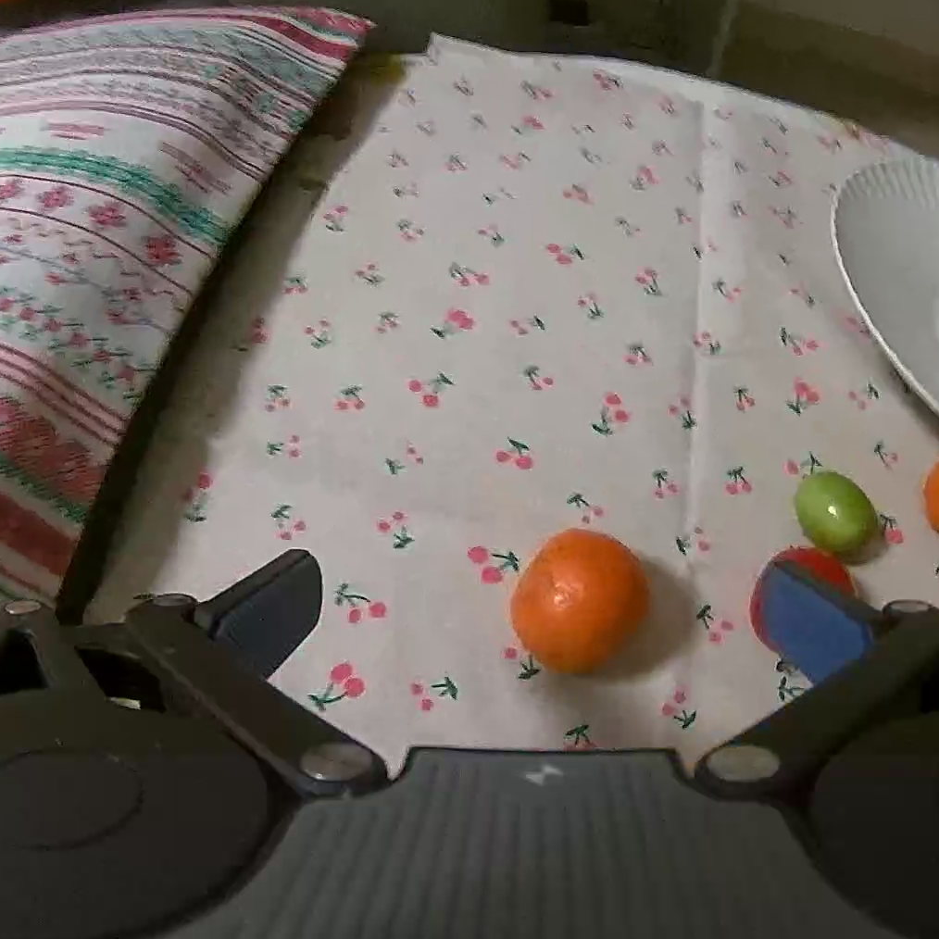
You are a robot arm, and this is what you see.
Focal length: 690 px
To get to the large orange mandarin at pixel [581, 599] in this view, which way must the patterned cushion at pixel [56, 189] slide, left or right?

right

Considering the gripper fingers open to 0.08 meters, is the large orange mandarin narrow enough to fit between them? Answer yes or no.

yes

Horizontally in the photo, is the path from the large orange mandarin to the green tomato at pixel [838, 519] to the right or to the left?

right

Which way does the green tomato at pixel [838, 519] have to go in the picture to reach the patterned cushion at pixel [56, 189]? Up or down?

up

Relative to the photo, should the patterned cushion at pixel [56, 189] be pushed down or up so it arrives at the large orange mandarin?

down

